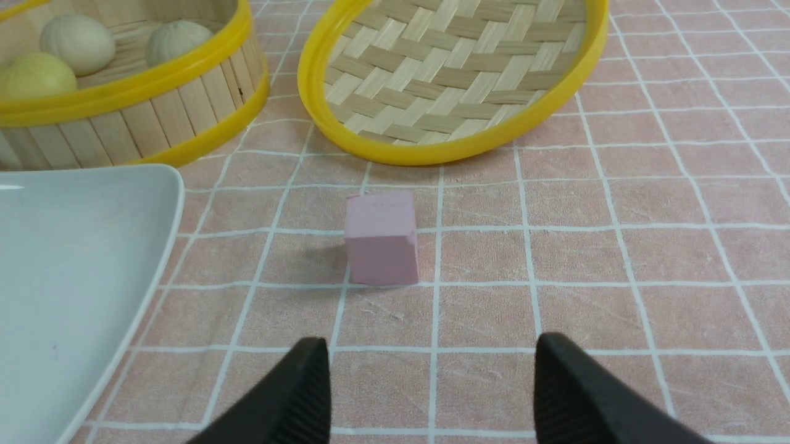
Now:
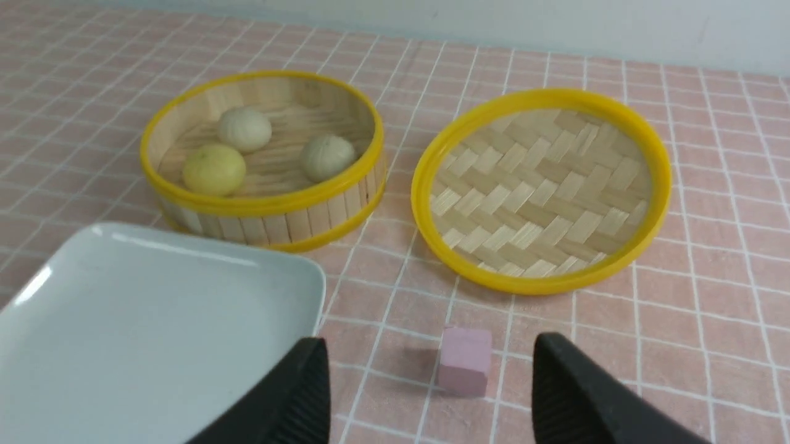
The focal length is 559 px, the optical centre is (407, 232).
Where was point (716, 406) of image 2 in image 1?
[720, 231]
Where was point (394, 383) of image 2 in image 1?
[294, 289]
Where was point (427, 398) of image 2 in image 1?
[341, 300]
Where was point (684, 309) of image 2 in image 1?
[652, 144]
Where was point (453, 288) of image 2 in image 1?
[364, 175]
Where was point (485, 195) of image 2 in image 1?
[391, 72]
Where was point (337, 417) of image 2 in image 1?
[213, 348]
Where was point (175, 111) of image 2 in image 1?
out of view
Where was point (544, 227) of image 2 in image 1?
[467, 87]
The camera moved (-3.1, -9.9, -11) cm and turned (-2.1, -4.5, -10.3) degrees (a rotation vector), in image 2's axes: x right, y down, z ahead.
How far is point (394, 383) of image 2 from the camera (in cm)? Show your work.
Same point in image 1: (294, 289)
Lens distortion: small
With the camera's turn undone = (294, 289) rotated by (2.1, 4.5, 10.3) degrees = (333, 251)
Parallax in y = 251 - 383 = -132 px
Pixels from centre = 251 - 232 = 19 px
Depth = (focal length * move down - pixels from centre * move ahead) / parallax = (559 * (-9.9) - 19 * (-11)) / (-132) = (-5534.1 - (-209)) / (-132) = -5325.1 / (-132) = 40.3 cm
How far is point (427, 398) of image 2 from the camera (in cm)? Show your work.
Same point in image 1: (341, 300)
Lens distortion: small
With the camera's turn undone = (341, 300) rotated by (2.1, 4.5, 10.3) degrees = (376, 270)
Parallax in y = 270 - 398 = -128 px
Pixels from centre = 270 - 232 = 38 px
Depth = (focal length * move down - pixels from centre * move ahead) / parallax = (559 * (-9.9) - 38 * (-11)) / (-128) = (-5534.1 - (-418)) / (-128) = -5116.1 / (-128) = 40.0 cm
